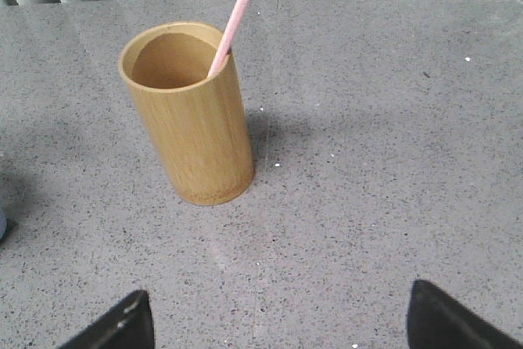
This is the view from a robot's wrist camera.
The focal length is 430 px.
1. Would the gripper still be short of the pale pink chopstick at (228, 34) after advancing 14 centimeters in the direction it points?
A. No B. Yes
B.
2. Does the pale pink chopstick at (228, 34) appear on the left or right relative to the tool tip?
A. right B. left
B.
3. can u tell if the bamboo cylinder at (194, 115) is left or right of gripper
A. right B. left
B.
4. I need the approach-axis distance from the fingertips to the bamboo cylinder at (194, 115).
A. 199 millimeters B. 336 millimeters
A.
